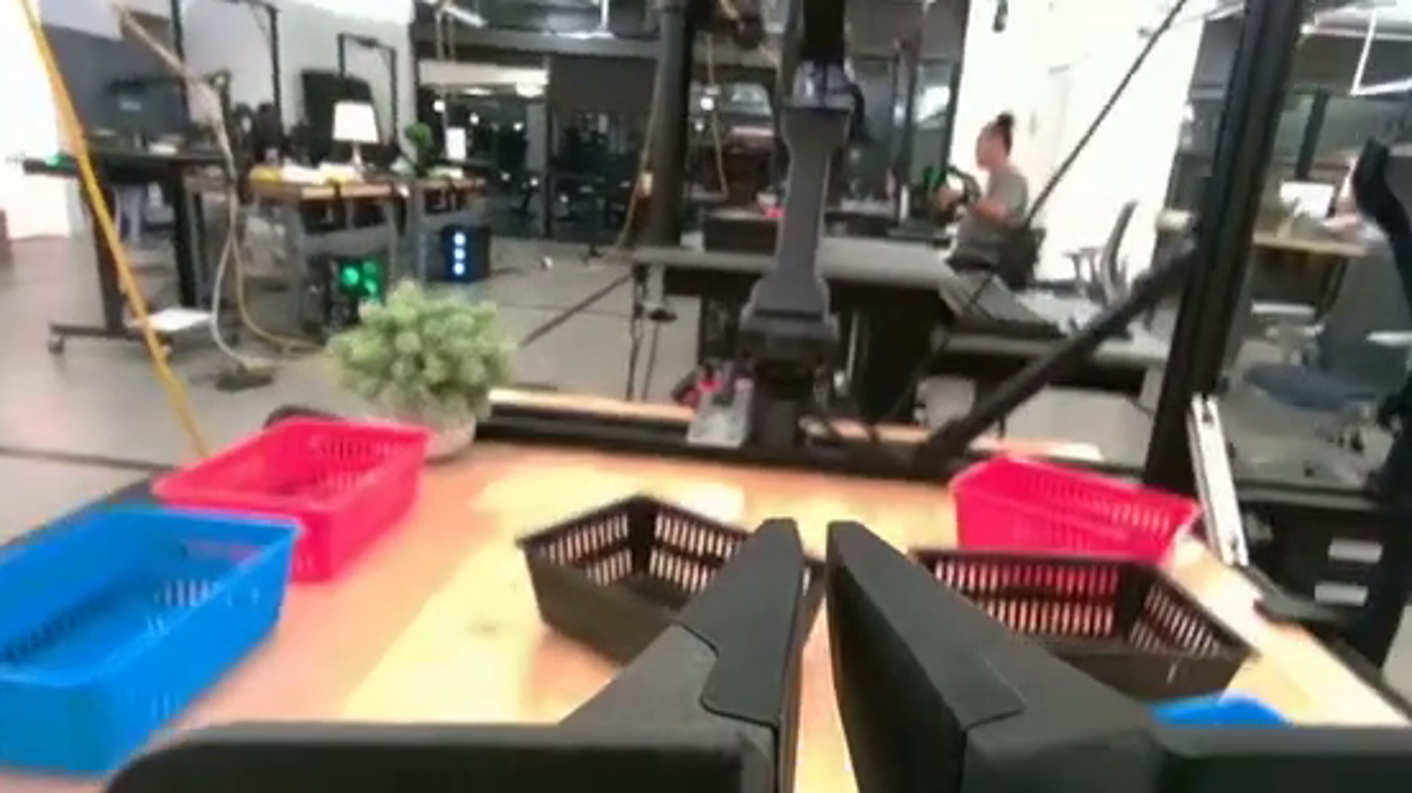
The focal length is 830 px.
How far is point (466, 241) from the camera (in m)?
4.337
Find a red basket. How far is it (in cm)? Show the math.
Location: (1004, 512)
Edge pixels: (956, 499), (1196, 517)
Size in pixels = sqrt((1196 - 956)^2 + (517 - 499)^2) = 241 px
Physical size ≈ 17.7 cm
Distance = focal length * physical size / size in pixels = 830 * 17.7 / 241 = 61.0 cm
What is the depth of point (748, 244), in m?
1.227
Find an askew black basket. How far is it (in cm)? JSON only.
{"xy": [627, 561], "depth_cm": 54.4}
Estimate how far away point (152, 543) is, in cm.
45.7
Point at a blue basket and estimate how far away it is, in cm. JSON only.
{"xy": [75, 633], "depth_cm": 42.6}
